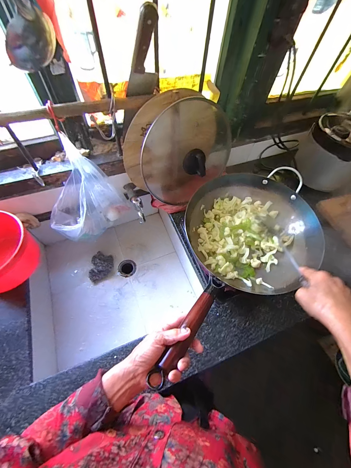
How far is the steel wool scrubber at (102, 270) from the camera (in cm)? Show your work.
Edge pixels: (98, 251), (98, 283)
Real size ≈ 11.7 cm
Size in pixels = 283 − 251 = 32 px
Focal length ≈ 200 px
Distance from the camera = focal length × real size / size in pixels = 200 × 11.7 / 32 = 73.1 cm
